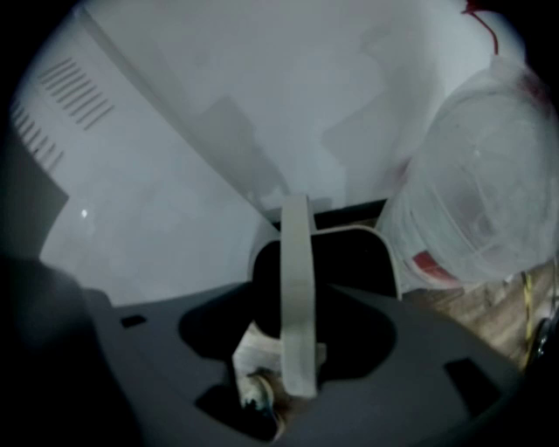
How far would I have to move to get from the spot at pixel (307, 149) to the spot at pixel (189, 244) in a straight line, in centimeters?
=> approximately 23.1 cm
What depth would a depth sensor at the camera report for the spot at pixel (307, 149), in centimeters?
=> approximately 20.1 cm
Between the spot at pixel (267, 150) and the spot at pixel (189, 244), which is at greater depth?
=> the spot at pixel (267, 150)
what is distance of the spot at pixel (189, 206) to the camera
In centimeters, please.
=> approximately 16.4 cm
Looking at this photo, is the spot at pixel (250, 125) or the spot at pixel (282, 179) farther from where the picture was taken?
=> the spot at pixel (282, 179)
